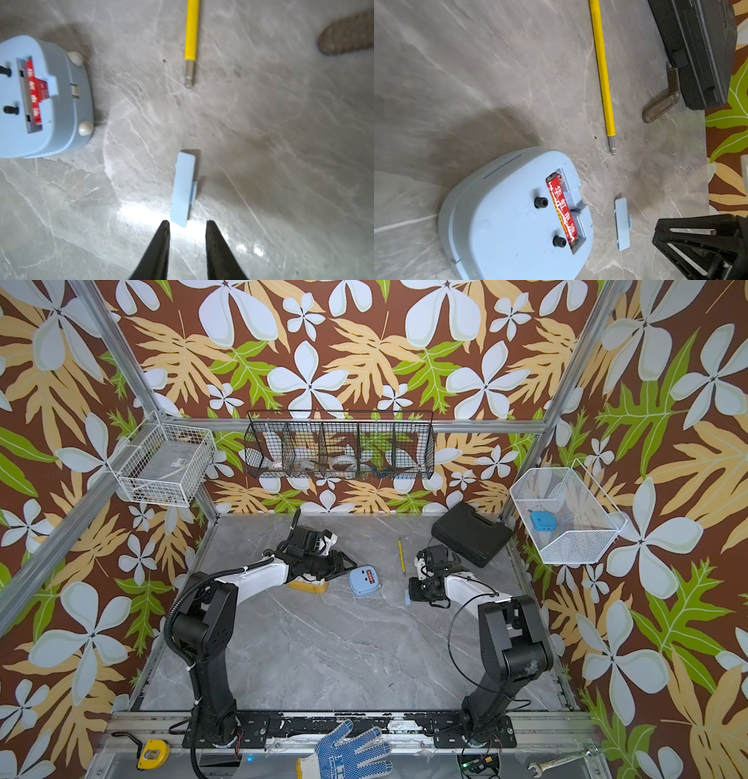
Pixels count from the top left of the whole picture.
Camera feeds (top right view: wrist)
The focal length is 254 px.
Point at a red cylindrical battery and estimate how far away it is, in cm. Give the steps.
Location: (562, 212)
Edges: (550, 174), (574, 243)
Size in the image = √((574 - 550)² + (243 - 174)²) = 73 px
Real size ≈ 5.1 cm
Depth = focal length × real size / size in the image = 254 × 5.1 / 73 = 17.7 cm
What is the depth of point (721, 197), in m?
0.626
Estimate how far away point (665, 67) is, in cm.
39.5
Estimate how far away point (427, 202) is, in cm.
14.4
